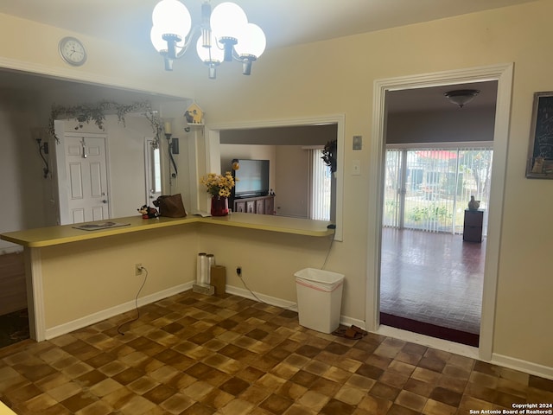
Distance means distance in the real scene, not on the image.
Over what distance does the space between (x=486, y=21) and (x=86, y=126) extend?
5.72 metres

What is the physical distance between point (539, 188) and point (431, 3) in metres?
1.44

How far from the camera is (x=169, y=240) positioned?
4.17 m

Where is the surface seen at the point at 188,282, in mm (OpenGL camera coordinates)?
(-1035, -882, -4387)

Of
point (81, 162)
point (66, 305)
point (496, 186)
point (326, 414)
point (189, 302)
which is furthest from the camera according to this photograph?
point (81, 162)

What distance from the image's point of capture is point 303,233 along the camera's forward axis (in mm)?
3363

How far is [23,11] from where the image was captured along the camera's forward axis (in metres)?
2.65

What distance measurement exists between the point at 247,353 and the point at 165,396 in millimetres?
730

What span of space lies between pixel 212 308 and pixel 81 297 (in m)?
1.21

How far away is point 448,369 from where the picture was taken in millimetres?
2697

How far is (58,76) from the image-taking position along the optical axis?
3.03m

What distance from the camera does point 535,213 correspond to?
8.37 feet

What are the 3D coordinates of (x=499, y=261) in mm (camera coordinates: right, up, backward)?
(1615, -391, -2689)

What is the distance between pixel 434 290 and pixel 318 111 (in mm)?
2645

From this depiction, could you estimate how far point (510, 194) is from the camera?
8.58 feet

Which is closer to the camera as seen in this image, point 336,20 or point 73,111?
point 336,20

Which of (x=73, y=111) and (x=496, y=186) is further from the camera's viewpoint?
(x=73, y=111)

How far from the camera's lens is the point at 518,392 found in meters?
2.42

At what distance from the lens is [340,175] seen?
131 inches

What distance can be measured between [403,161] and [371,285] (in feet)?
20.3

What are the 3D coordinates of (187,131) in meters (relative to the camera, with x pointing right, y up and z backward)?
(-1.03, 0.87, -4.29)

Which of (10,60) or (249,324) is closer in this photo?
(10,60)

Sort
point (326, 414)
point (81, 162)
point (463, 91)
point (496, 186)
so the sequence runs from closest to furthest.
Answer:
point (326, 414) < point (496, 186) < point (463, 91) < point (81, 162)
